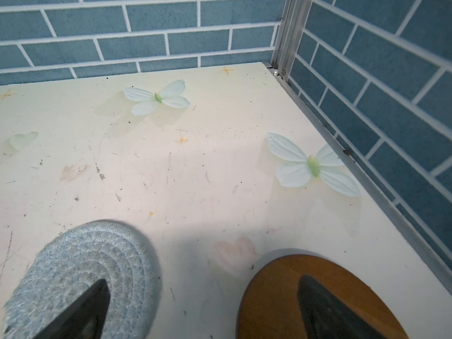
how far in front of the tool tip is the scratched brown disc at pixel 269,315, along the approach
1.4cm
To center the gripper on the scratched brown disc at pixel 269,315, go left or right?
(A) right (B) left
A
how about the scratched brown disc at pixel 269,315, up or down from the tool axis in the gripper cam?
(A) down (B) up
A
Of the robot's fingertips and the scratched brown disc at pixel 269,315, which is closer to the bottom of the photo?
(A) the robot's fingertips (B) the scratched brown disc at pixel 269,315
B
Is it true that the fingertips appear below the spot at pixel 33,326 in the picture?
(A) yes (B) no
B
